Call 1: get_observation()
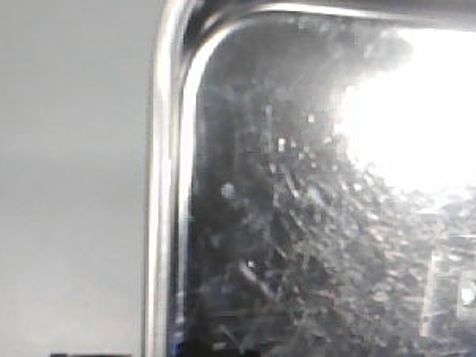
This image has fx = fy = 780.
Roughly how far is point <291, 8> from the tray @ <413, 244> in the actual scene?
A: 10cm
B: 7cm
B
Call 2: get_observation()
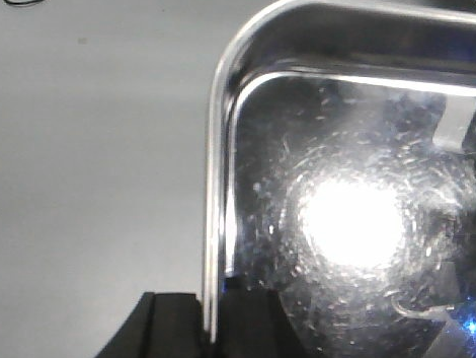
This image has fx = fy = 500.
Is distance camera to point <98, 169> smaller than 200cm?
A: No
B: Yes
B
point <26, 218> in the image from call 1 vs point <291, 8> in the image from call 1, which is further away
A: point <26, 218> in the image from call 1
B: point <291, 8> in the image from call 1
A
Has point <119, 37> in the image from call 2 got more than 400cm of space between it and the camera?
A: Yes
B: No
B
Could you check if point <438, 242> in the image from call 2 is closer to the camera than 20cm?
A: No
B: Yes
A
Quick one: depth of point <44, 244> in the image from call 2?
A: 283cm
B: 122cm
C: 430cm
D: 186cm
B
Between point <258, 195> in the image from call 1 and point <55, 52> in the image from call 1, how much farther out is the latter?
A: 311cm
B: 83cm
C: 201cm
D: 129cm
D
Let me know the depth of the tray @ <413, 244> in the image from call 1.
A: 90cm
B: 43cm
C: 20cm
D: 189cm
C
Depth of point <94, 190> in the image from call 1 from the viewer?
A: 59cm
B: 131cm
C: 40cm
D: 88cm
B
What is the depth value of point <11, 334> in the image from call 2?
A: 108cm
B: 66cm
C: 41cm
A
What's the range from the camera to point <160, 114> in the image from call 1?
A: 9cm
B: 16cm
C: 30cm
B
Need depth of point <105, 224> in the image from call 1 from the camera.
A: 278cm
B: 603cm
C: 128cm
C
